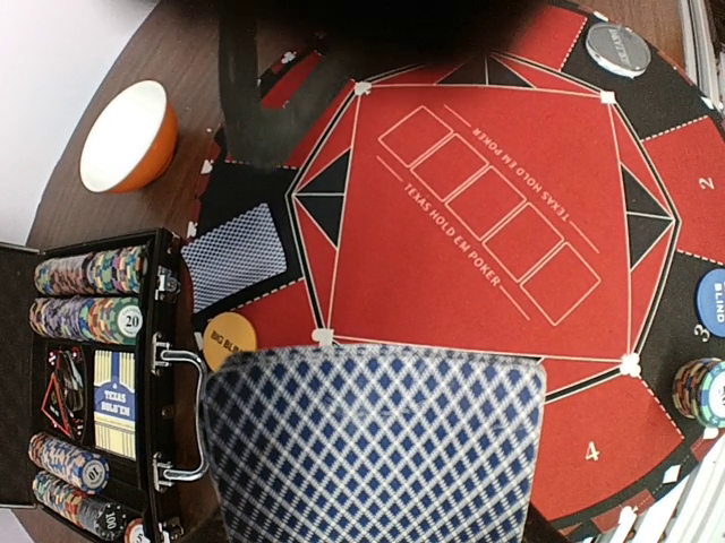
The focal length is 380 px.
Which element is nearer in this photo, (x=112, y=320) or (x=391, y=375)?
(x=391, y=375)

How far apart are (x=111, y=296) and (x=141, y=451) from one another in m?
0.14

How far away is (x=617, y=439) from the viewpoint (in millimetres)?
198

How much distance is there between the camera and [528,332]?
226 millimetres

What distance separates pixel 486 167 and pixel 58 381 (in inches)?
16.79

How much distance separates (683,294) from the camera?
7.99 inches

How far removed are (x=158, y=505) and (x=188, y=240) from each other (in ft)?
0.73

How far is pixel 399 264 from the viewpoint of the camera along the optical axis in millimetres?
253

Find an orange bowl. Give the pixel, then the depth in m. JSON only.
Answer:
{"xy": [130, 135], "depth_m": 0.314}

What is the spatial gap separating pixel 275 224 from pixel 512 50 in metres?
0.24

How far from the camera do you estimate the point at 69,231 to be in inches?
13.86

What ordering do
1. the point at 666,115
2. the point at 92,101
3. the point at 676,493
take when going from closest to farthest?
the point at 676,493 < the point at 666,115 < the point at 92,101

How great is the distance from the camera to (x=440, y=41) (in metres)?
0.28

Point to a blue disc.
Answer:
[710,302]

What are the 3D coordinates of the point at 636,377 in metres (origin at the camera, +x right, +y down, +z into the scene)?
(0.171, 0.062, 0.203)

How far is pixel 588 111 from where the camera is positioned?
0.794ft

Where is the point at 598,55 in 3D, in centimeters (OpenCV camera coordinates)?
(19.1, -19.2, 24.4)

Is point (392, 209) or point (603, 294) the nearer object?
point (603, 294)

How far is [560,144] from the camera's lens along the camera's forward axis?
9.56 inches

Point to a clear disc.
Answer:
(617, 48)
